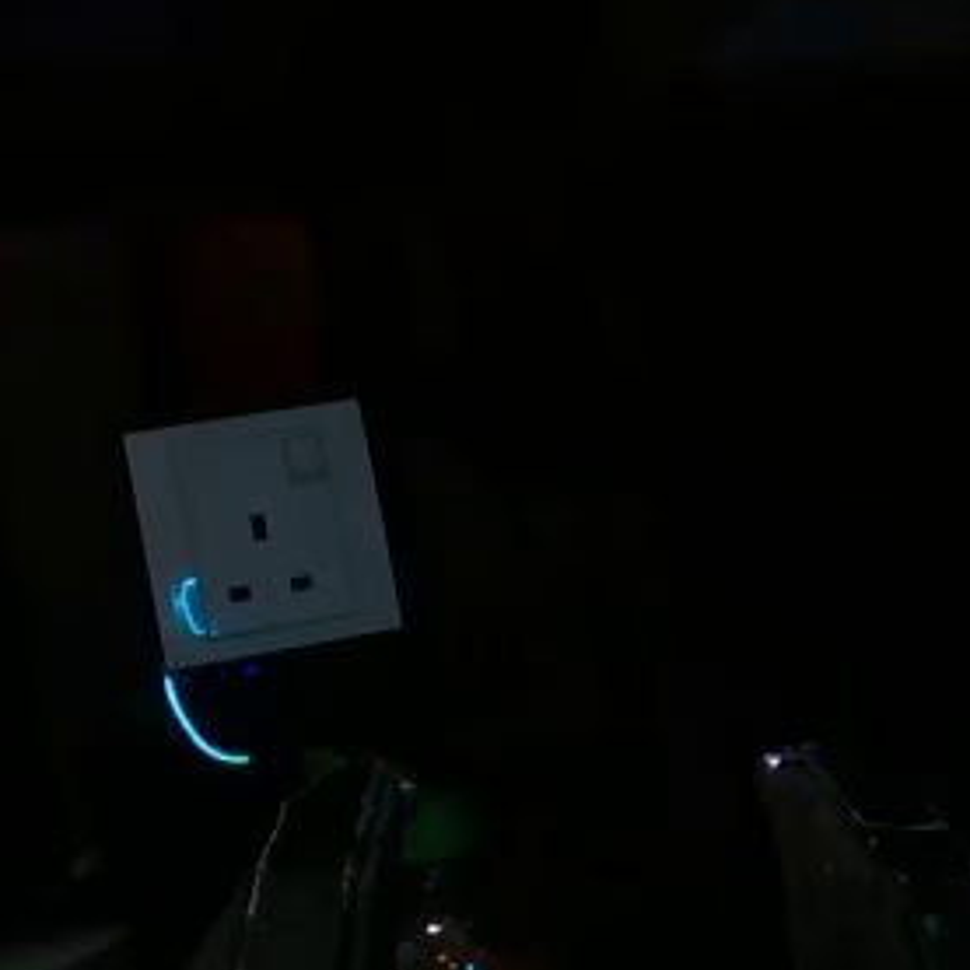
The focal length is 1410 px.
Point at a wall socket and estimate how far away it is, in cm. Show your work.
Position in the image: (260, 516)
Opposite edges: (242, 417), (284, 648)
Apparent size = √((284 - 242)² + (648 - 417)²) = 235 px
Actual size ≈ 8.4 cm
Distance = focal length · actual size / apparent size = 1410 · 8.4 / 235 = 50.4 cm
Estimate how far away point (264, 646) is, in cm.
49.5
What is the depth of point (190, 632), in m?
0.492
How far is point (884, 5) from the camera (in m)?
0.518
